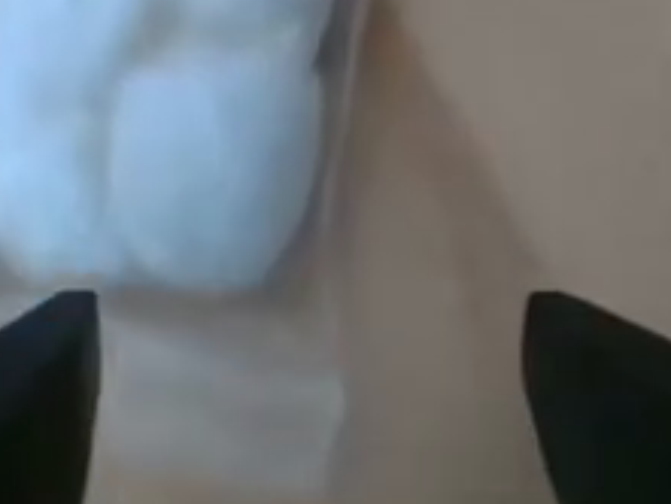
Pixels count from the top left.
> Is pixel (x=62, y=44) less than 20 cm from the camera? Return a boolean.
true
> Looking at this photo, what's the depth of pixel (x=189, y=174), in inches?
4.9
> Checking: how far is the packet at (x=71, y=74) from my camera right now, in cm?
12.6
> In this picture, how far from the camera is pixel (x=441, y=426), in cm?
12.8
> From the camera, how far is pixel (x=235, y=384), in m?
0.133
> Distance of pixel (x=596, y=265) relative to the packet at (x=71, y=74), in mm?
72
